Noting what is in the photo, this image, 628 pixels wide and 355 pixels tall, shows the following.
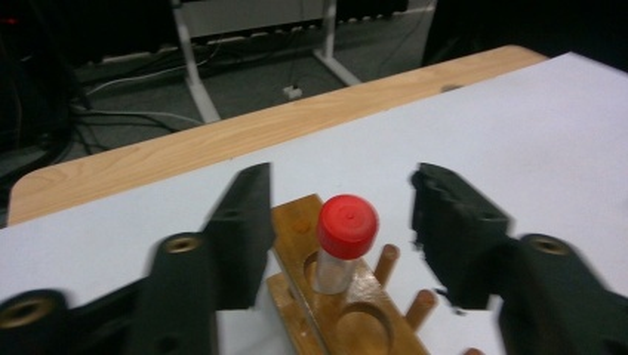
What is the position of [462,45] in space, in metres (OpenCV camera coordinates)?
(0.656, -0.588, 1.410)

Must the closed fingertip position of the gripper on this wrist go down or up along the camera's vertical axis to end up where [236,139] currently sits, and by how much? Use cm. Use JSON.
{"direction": "up", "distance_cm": 5.3}

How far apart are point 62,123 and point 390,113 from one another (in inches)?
51.71

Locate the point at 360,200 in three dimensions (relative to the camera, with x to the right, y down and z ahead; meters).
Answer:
(0.017, 0.008, 0.116)

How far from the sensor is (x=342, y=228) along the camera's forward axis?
10.7cm

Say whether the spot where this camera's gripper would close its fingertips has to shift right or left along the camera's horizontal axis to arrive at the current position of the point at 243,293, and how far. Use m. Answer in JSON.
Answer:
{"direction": "left", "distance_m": 0.027}

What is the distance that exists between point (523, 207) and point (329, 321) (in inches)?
9.78

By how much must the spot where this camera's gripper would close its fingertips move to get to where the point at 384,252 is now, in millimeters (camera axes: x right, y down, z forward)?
(28, 32, 57)

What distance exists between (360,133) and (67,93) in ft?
4.592

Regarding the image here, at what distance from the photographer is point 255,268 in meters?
0.084

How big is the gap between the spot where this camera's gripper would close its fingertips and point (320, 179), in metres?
0.195

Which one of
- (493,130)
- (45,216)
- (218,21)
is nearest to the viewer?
(45,216)

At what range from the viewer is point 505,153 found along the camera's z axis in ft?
1.142

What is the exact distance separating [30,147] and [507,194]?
1.635 metres

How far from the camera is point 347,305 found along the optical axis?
134mm

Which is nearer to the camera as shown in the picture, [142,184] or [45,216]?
[45,216]

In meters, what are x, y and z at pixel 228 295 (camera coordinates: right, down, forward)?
(-0.021, 0.029, 0.080)

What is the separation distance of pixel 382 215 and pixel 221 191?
14.6 centimetres

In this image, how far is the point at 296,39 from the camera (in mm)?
2076

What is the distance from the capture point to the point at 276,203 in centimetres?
28.7

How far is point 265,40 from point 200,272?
2197 mm

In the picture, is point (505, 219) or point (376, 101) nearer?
point (505, 219)

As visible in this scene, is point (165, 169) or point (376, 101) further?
point (376, 101)

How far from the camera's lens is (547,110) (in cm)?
41.5

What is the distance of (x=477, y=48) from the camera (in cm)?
140.2

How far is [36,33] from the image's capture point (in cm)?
106.4

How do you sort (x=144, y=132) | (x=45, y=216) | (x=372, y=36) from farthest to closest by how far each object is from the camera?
(x=372, y=36), (x=144, y=132), (x=45, y=216)
